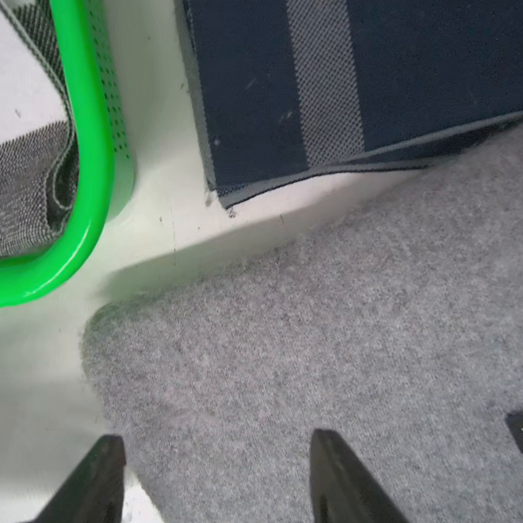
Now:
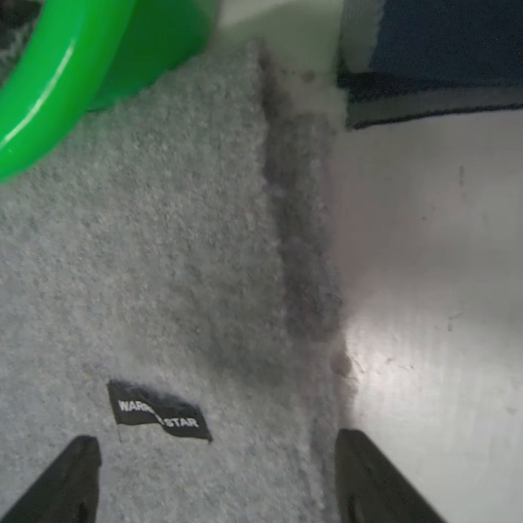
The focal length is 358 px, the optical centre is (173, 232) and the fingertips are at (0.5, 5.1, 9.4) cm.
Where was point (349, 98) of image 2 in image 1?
[218, 195]
